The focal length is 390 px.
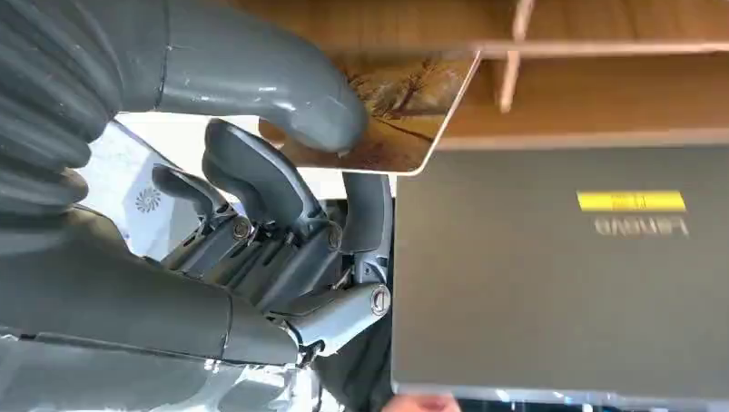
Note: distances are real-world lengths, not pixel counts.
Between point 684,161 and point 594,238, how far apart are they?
0.11 meters

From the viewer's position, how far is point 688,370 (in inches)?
8.97

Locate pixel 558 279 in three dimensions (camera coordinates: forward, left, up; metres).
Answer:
(0.269, -0.132, -0.051)

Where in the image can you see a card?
(385, 111)

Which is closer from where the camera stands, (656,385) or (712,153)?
(656,385)

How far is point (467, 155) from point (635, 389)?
0.20 m

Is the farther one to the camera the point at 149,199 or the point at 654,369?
the point at 149,199

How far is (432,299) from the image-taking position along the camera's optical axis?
27.1 cm

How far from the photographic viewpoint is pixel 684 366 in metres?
0.23

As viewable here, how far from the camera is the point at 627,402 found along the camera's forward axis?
221 millimetres

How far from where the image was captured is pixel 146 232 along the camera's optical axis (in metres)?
1.31

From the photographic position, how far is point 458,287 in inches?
10.77

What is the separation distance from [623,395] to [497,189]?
0.527ft

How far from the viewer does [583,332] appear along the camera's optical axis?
24.6 centimetres

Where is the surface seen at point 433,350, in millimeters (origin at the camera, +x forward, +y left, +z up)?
(249, -44, -92)

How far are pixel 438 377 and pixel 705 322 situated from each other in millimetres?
168

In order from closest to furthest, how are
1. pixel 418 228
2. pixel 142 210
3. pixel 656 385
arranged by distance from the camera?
pixel 656 385 → pixel 418 228 → pixel 142 210

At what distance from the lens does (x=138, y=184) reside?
4.491 feet
